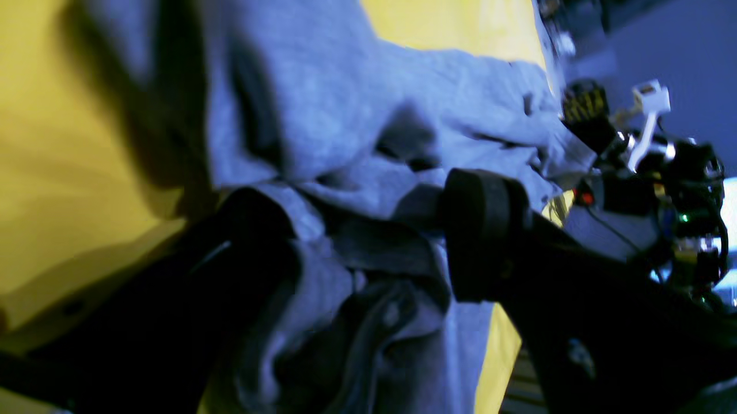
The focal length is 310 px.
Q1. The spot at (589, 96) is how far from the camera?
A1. It's 835mm away.

